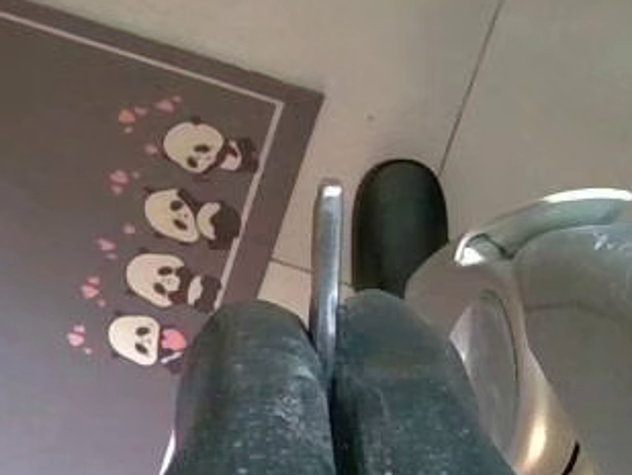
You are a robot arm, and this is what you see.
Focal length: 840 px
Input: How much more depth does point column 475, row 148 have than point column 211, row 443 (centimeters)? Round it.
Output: approx. 57 cm
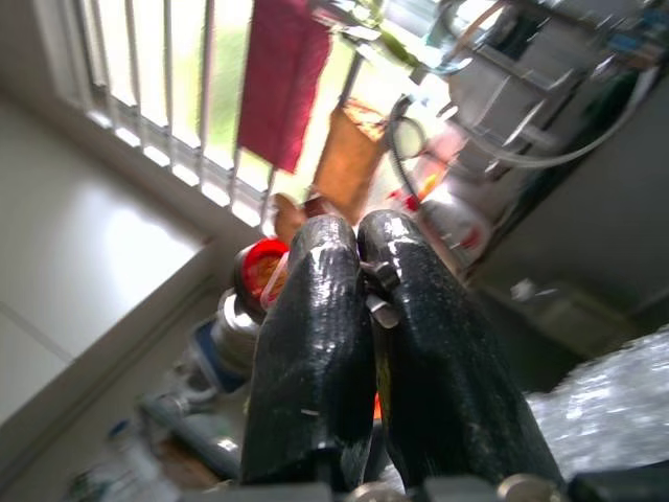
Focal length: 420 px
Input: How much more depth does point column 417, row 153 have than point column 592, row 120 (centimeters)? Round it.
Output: approx. 23 cm
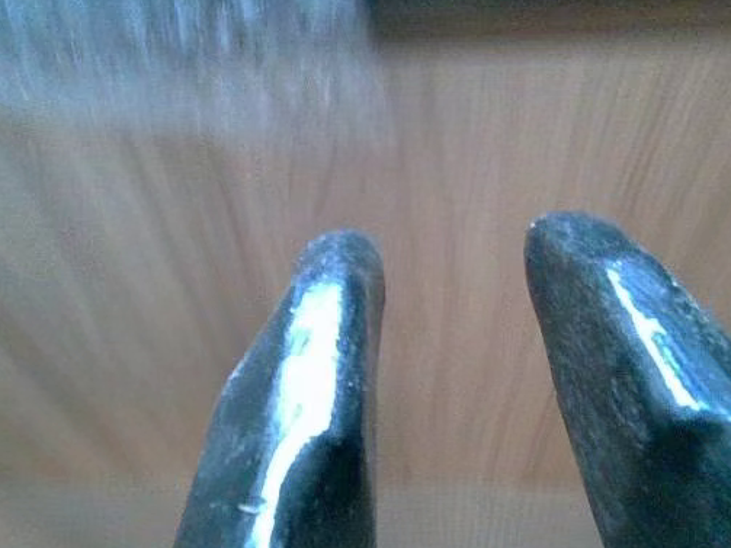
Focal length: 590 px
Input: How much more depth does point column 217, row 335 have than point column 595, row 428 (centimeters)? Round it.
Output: approx. 31 cm
